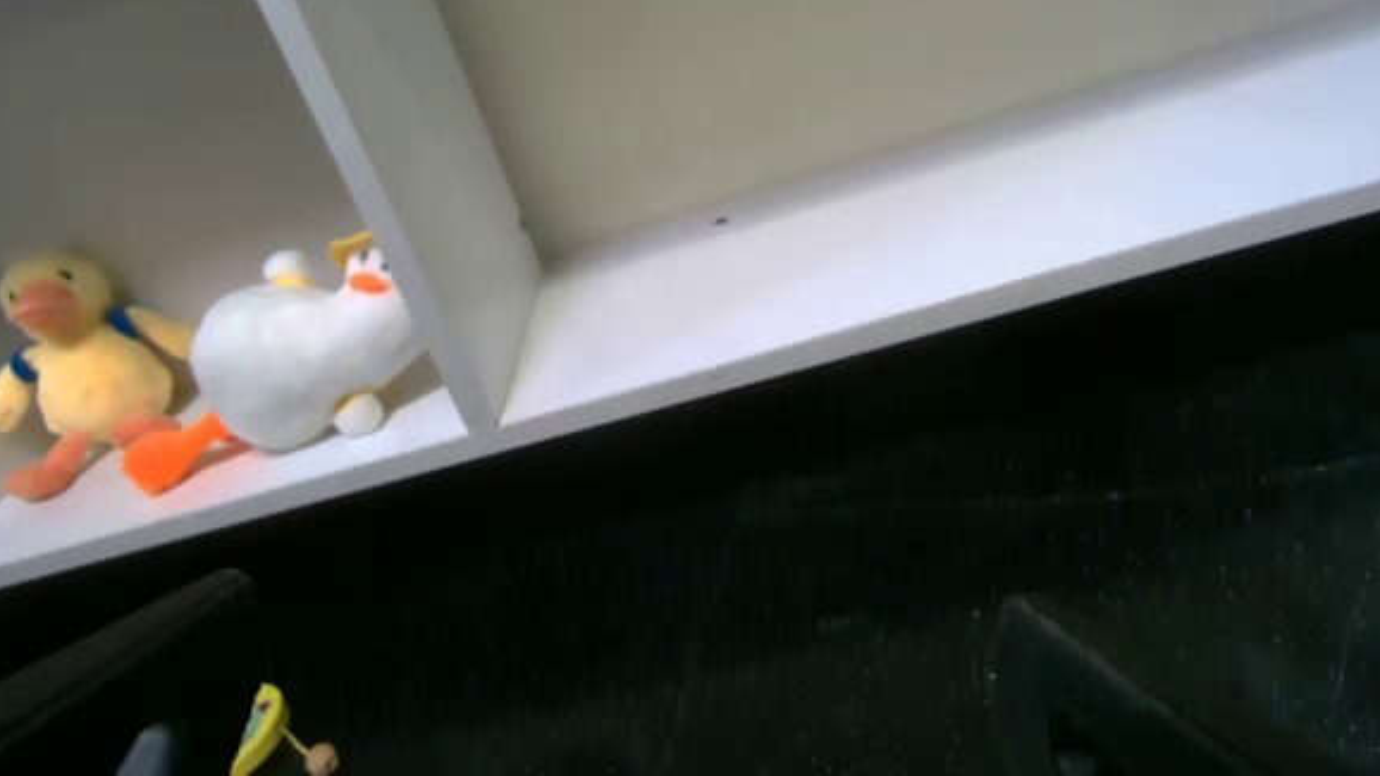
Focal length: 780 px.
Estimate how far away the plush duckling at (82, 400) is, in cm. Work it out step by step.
Real size ≈ 11.6 cm
Edges: (72, 482), (100, 271)
Apparent size = √((100 - 72)² + (482 - 271)²) = 213 px
Distance = focal length × real size / apparent size = 780 × 11.6 / 213 = 42.5 cm
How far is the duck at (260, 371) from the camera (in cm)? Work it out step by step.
Real size ≈ 7.2 cm
Edges: (238, 291), (283, 449)
Apparent size = √((283 - 238)² + (449 - 291)²) = 164 px
Distance = focal length × real size / apparent size = 780 × 7.2 / 164 = 34.2 cm
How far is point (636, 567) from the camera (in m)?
0.329
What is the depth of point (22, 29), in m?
0.382
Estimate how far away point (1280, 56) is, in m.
0.373
